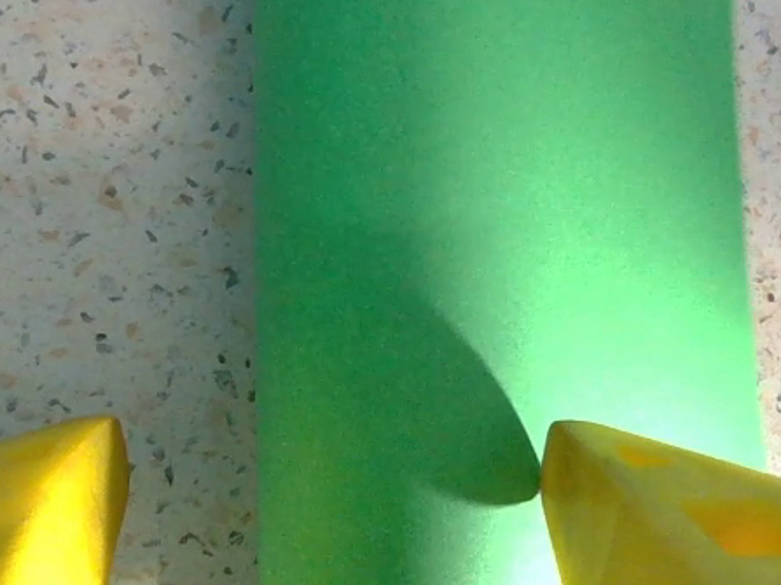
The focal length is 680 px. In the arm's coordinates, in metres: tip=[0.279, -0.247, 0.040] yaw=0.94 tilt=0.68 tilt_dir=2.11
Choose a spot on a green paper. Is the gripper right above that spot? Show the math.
Green paper: pixel (500, 191)
Where the gripper would land: (332, 456)
Offset right in the picture ~ 0.021 m
Offset up in the picture ~ 0.036 m
Picture right, in the arm's axes = (cos(yaw), sin(yaw)) = (cos(0.94), sin(0.94)) = (0.590, 0.808)
Picture up, in the arm's axes = (-sin(yaw), cos(yaw)) = (-0.808, 0.590)
Move = offset right * picture right + offset up * picture up = 0.021 * (0.590, 0.808) + 0.036 * (-0.808, 0.590) = (-0.017, 0.038) m
Goal = tip + move = (0.279, -0.247) + (-0.017, 0.038) = (0.262, -0.209) m
Length of the move = sqrt((-0.017)**2 + 0.038**2) = 0.042 m
Lined up (within 0.02 m)? 0.042 >= 0.02, so no
